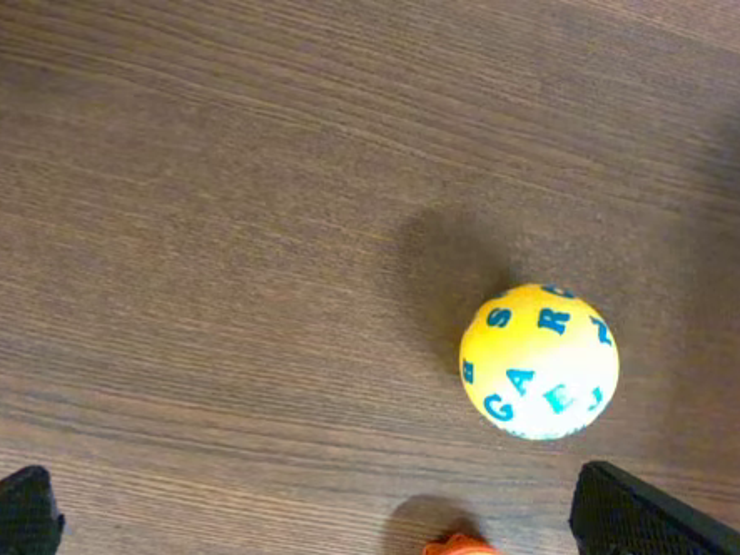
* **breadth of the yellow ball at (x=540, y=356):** 61 millimetres
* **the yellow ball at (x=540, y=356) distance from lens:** 211 millimetres
